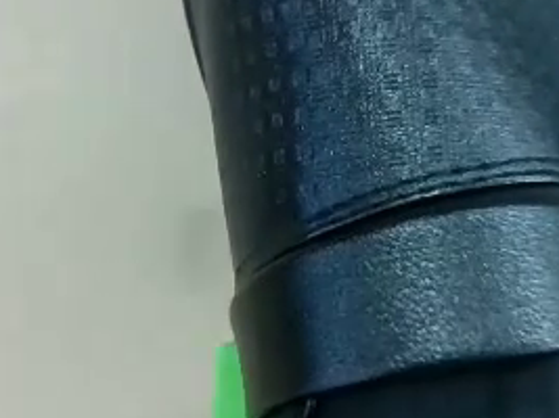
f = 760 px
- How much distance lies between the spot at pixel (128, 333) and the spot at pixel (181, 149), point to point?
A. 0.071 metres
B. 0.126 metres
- A
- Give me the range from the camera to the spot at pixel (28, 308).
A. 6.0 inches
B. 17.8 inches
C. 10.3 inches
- C
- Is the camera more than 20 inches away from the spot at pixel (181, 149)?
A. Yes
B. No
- B
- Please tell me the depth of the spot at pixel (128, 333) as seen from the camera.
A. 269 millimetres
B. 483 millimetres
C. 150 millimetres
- A
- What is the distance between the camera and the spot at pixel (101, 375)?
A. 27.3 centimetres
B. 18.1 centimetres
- A
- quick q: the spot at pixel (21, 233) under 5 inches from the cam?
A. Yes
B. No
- B
